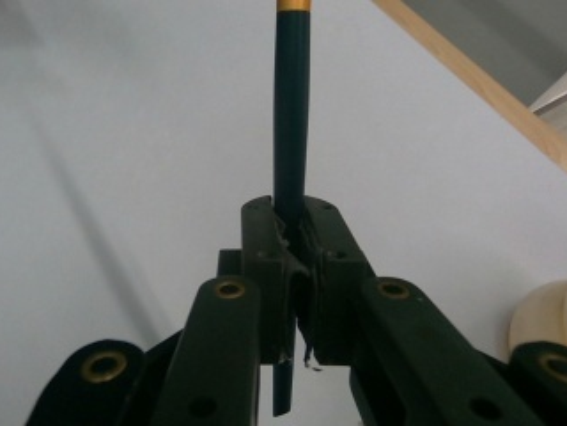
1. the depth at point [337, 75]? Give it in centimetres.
32.3 cm
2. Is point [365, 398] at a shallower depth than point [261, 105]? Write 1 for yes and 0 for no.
1
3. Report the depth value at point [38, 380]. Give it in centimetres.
13.7 cm
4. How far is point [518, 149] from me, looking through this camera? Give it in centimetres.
34.4 cm
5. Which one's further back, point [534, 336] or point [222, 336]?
point [534, 336]
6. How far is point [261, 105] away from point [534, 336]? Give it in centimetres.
20.7 cm
